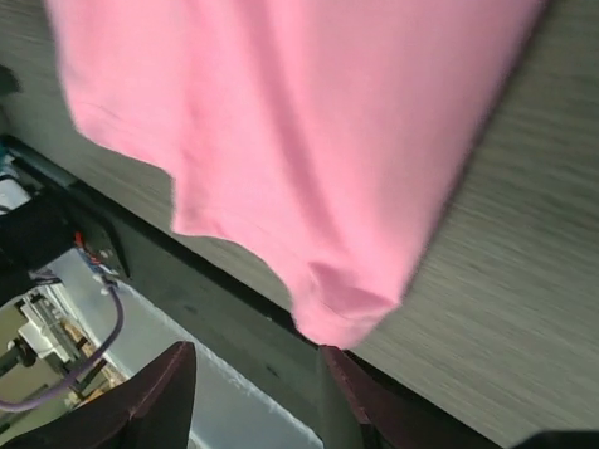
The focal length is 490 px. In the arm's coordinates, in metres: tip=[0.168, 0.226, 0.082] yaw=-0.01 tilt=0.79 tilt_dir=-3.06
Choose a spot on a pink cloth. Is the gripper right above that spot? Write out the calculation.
Pink cloth: at (310, 115)
Spot straight below the gripper: (388, 231)
Gap right in the image ≈ -0.040 m
Gap up in the image ≈ 0.028 m
Image right, in the arm's axes = (cos(yaw), sin(yaw)) = (cos(-0.01), sin(-0.01)) = (1.000, -0.010)
Image up, in the arm's axes = (-sin(yaw), cos(yaw)) = (0.010, 1.000)
Move = gap right × image right + gap up × image up = -0.040 × (1.000, -0.010) + 0.028 × (0.010, 1.000) = (-0.040, 0.028) m
Goal = tip + move = (0.168, 0.226) + (-0.040, 0.028) = (0.128, 0.254) m
Distance to move = √((-0.040)² + 0.028²) = 0.049 m
Lined up (within 0.02 m)? 0.049 ≥ 0.02, so no
